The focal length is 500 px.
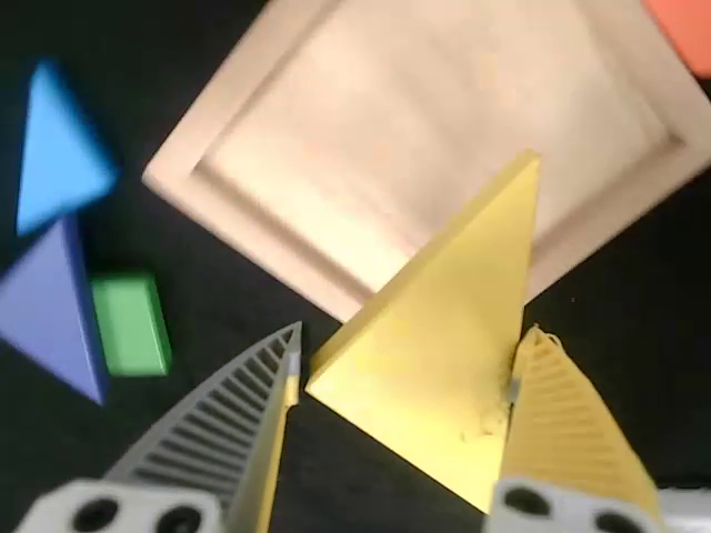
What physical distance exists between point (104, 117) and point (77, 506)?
0.355 feet

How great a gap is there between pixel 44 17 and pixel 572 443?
0.155 metres

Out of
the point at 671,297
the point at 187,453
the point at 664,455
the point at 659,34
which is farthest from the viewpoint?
the point at 664,455

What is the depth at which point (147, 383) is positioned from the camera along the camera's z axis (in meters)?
0.189

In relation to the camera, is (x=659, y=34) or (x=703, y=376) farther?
(x=703, y=376)

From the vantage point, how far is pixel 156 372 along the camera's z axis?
6.97 inches

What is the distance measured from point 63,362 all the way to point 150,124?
0.266ft

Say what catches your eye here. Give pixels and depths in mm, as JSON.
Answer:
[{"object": "yellow triangle", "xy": [456, 278], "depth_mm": 107}]

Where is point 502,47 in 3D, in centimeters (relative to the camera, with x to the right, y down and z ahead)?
(4.2, -5.7, 13.6)

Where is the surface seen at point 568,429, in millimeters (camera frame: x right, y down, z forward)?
(41, 31, 92)

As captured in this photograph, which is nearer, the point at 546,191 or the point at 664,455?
the point at 546,191

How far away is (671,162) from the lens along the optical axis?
0.491 ft

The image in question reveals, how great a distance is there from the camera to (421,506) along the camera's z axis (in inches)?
8.96

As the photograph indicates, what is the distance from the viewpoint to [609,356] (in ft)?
0.625

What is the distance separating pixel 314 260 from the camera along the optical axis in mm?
163

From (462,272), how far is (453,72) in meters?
0.063

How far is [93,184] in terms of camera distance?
143mm

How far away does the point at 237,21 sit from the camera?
5.17 inches
